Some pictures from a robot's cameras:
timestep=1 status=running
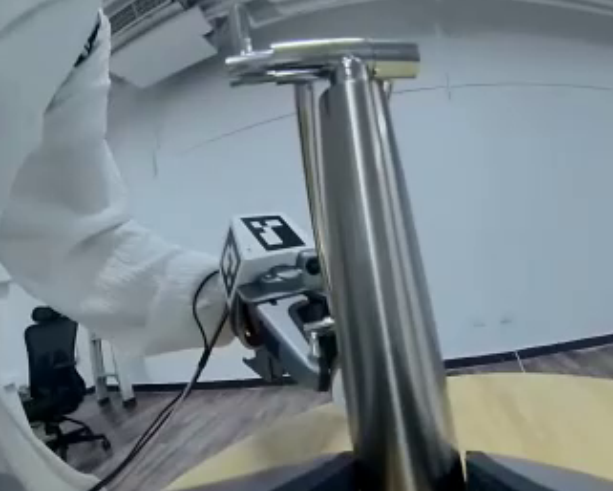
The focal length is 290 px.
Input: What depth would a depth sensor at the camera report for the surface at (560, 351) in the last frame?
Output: 1.49 m.
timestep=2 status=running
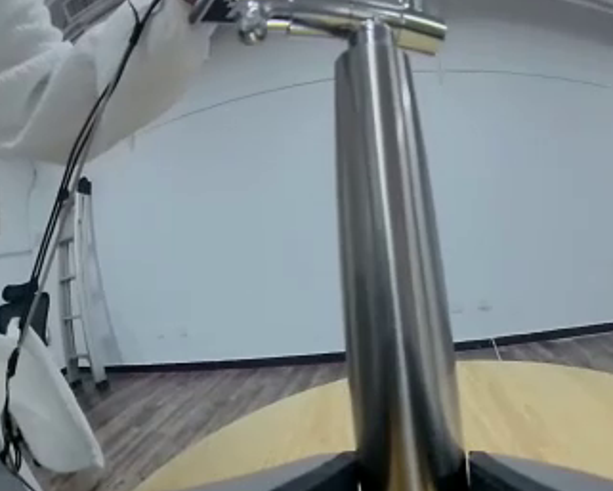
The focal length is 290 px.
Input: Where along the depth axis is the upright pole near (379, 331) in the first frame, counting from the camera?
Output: 0.08 m.
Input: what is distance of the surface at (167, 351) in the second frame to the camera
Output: 2.68 m.
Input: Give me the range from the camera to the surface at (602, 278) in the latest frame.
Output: 1.49 m.
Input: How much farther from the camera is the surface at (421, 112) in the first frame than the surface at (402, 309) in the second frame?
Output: 1.96 m.
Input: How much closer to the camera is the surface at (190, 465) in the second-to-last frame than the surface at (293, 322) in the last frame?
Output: 0.85 m.
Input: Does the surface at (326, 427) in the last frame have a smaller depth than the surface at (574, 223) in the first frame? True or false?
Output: True.
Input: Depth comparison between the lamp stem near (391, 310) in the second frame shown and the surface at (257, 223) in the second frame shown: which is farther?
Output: The surface at (257, 223) in the second frame shown.
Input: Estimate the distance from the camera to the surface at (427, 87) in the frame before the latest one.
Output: 2.03 m.
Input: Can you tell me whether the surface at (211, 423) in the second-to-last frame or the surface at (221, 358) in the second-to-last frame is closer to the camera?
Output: The surface at (211, 423) in the second-to-last frame.
